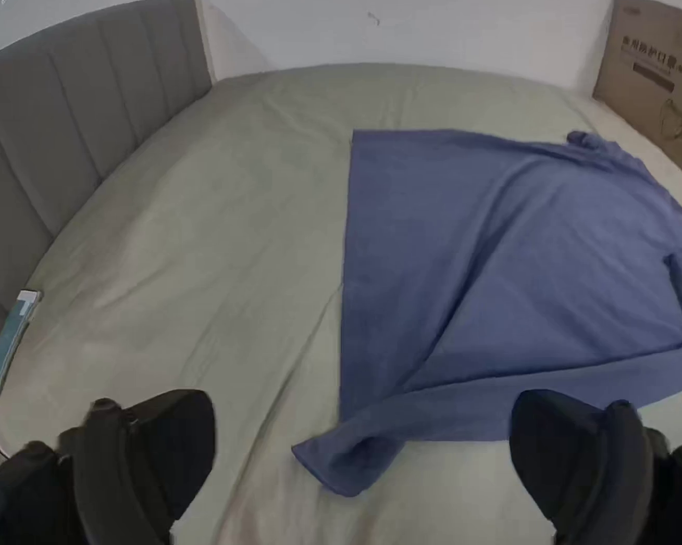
[request] What's the range from the camera to the point at (436,481)?
[reply] 6 inches.
[request] Tell me the distance between the camera and the point at (574,58).
[reply] 27 inches.
[request] I'm wondering how far the point at (574,58) is from the point at (229,351).
[reply] 54 inches.
[request] Compare the point at (317,478) with the point at (271,379): which one is closer to the camera?
[reply] The point at (317,478).
[request] Of the two, the point at (495,492) and the point at (229,351), which is closest to the camera?
[reply] The point at (495,492).
[request] In the actual world, the point at (271,379) is how far from the point at (317,478)?
[reply] 3 inches.
